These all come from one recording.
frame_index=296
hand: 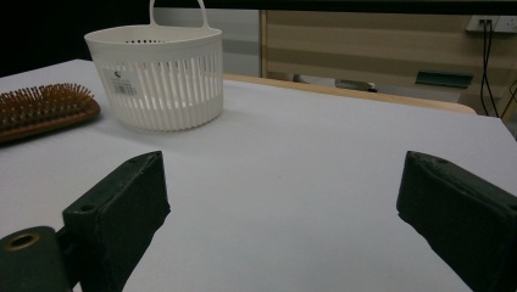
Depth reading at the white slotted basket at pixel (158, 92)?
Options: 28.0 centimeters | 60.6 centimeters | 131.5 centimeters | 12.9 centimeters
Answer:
28.0 centimeters
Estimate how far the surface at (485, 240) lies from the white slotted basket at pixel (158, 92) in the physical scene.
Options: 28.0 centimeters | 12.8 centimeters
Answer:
28.0 centimeters
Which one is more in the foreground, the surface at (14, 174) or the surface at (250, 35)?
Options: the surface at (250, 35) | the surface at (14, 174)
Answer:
the surface at (14, 174)
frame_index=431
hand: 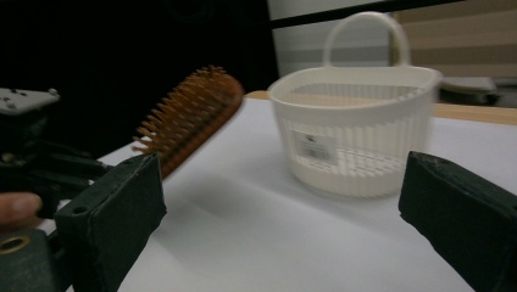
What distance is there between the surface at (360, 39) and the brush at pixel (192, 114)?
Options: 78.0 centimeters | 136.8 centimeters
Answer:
136.8 centimeters
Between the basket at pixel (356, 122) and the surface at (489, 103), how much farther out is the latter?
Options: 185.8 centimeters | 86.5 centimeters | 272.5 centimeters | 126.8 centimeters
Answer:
126.8 centimeters
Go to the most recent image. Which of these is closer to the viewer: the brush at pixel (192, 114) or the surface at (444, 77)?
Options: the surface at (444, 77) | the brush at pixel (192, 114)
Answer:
the brush at pixel (192, 114)
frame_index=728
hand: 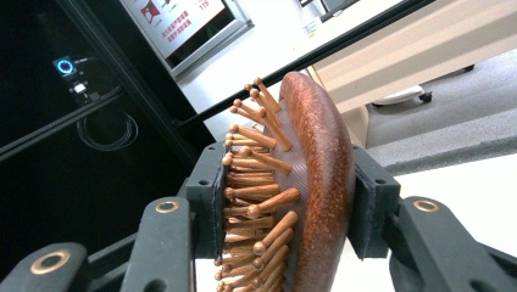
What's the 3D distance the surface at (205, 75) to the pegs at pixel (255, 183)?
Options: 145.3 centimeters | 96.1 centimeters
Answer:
145.3 centimeters
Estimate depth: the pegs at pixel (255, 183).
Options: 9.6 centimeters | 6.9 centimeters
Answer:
9.6 centimeters
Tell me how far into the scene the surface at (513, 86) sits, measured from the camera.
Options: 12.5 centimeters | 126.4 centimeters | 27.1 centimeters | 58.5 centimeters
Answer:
126.4 centimeters
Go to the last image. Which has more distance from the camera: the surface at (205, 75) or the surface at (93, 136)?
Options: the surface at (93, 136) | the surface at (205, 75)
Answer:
the surface at (205, 75)
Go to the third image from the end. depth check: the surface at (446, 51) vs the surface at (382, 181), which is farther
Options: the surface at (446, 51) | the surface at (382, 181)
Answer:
the surface at (446, 51)
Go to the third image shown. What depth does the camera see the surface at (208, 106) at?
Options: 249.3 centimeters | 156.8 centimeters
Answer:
156.8 centimeters
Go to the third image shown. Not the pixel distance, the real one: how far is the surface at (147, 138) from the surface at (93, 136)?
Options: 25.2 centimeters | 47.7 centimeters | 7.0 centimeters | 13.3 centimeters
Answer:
25.2 centimeters
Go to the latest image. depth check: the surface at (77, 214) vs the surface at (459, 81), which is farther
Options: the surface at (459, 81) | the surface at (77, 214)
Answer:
the surface at (459, 81)
